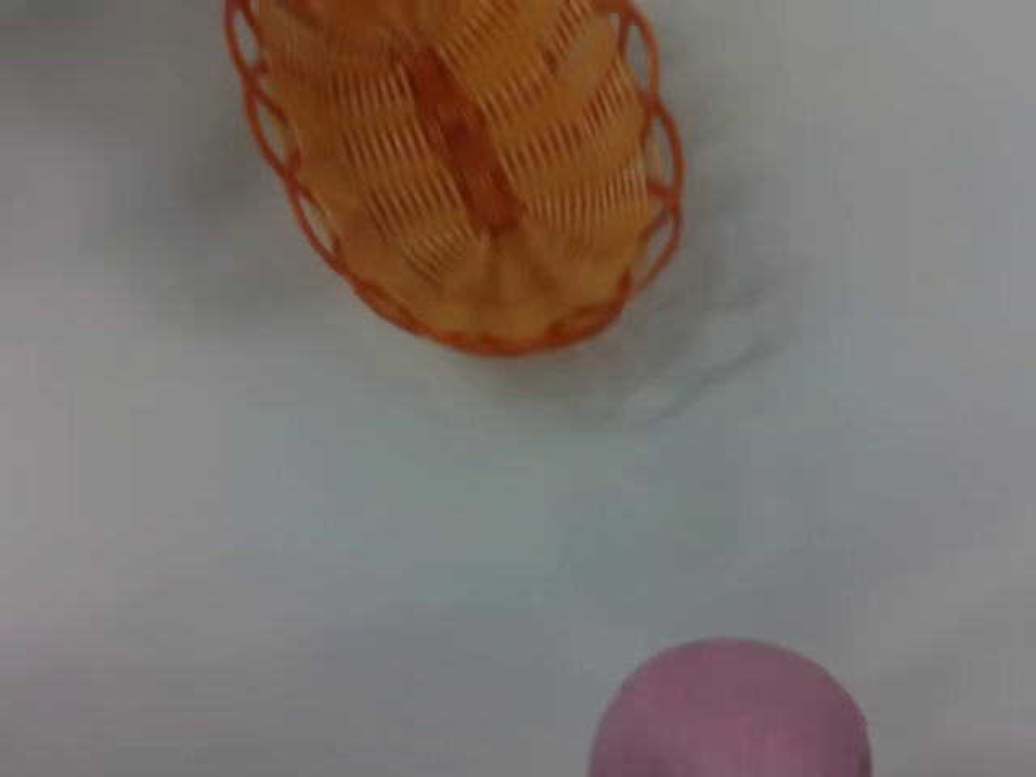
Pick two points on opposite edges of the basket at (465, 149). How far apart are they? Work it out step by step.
True size ~ 13.5 cm
Opposite edges: (282, 178), (682, 178)
Apparent size = 682 - 282 = 400 px
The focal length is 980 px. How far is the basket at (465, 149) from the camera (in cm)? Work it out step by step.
Depth = focal length * true size / apparent size = 980 * 13.5 / 400 = 33.1 cm
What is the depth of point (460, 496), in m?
0.31
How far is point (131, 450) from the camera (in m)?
0.32
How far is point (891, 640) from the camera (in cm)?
30.2
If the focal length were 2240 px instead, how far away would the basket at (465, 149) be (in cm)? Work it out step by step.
Depth = focal length * true size / apparent size = 2240 * 13.5 / 400 = 75.6 cm
